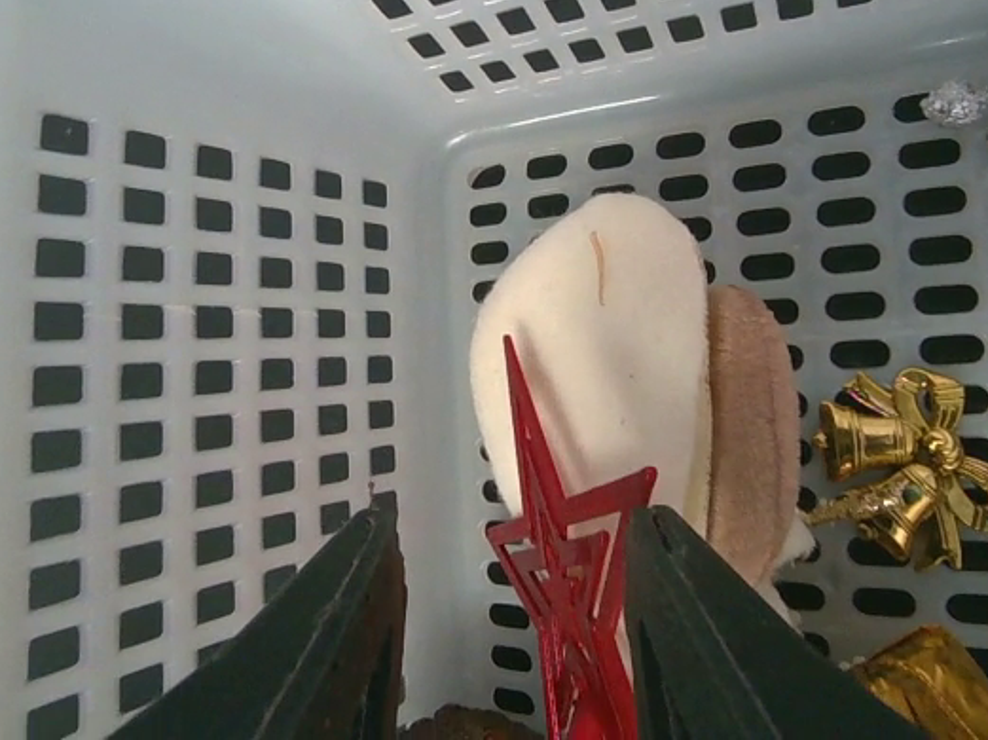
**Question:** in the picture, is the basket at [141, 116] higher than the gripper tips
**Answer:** Yes.

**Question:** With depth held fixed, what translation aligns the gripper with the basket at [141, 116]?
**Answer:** The lateral and vertical move bringing the gripper in line with the basket at [141, 116] is 6.7 cm left and 4.1 cm up.

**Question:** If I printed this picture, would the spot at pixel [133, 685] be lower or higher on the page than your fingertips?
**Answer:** The spot at pixel [133, 685] is lower in the picture.

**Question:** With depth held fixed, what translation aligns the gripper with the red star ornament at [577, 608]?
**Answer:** The lateral and vertical move bringing the gripper in line with the red star ornament at [577, 608] is 1.0 cm right and 2.5 cm down.

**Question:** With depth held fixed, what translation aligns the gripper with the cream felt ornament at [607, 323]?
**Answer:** The lateral and vertical move bringing the gripper in line with the cream felt ornament at [607, 323] is 1.5 cm right and 1.3 cm up.

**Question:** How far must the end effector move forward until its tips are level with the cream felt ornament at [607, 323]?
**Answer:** The cream felt ornament at [607, 323] lies ahead of the gripper tips, along the gripper axis, by 3.6 cm.

